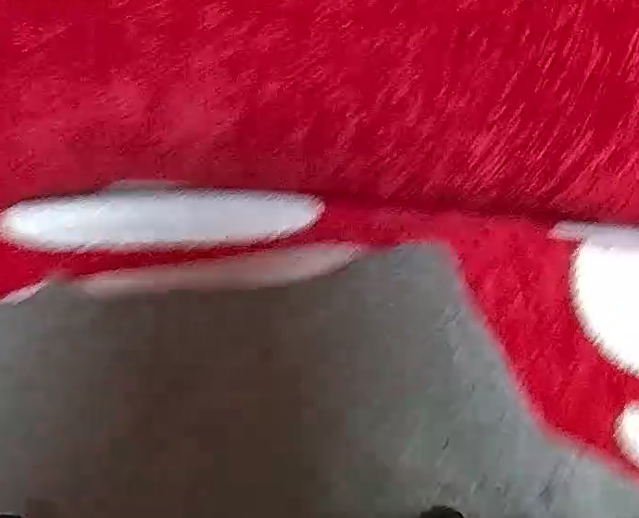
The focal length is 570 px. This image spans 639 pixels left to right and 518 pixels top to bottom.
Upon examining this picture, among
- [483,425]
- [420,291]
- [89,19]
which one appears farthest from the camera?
[420,291]

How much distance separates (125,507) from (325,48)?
0.356ft

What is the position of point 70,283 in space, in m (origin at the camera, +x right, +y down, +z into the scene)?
(-0.070, 0.005, 0.152)

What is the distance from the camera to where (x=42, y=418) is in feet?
0.403

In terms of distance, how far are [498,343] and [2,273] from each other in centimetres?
14.4

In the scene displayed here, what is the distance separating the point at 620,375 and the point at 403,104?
0.101m

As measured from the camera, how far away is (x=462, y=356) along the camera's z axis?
143 millimetres

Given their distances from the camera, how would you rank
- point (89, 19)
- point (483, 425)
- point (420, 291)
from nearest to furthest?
point (89, 19), point (483, 425), point (420, 291)

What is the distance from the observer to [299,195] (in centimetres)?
16.2

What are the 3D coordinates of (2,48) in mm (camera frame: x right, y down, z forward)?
(-65, -50, 105)

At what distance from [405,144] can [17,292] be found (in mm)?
115

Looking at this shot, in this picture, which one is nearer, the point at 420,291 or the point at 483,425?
the point at 483,425

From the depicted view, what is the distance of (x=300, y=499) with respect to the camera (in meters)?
0.115

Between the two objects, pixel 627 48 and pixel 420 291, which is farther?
pixel 420 291

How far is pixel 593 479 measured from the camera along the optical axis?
12.6 cm

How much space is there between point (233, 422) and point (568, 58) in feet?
0.377

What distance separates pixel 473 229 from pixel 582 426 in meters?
0.065

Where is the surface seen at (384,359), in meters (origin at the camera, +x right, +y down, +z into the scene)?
(0.016, 0.024, 0.139)

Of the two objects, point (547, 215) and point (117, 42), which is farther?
point (547, 215)

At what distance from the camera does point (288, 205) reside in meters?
0.166

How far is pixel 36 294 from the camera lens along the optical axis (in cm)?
14.8

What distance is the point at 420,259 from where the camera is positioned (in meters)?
0.161

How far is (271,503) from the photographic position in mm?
114
